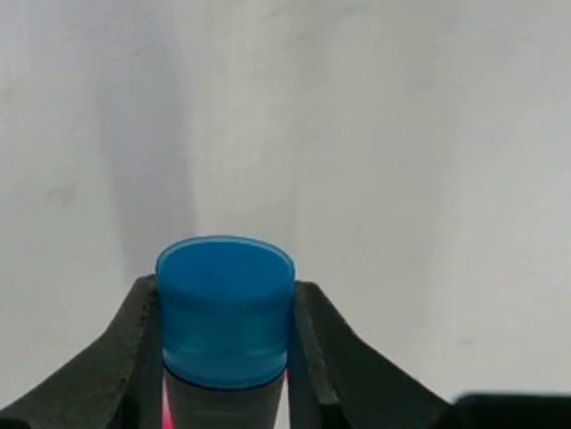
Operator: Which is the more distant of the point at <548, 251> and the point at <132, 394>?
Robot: The point at <548, 251>
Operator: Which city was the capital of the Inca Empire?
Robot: Cusco was the capital of the Inca Empire.
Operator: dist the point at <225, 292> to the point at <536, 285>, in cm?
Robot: Approximately 18.2 centimetres
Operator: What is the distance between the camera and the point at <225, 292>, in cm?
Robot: Approximately 14.0 centimetres
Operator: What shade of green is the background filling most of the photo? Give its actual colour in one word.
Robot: Grey
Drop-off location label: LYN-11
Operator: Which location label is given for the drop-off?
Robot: The drop-off location label is LYN-11.
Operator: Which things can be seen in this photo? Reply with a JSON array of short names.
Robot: ["blue cup-like object", "gripper fingers", "plain surface"]
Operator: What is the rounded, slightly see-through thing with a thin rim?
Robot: It looks like a blue plastic cup or cap.
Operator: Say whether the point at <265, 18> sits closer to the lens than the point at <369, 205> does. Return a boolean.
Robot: True
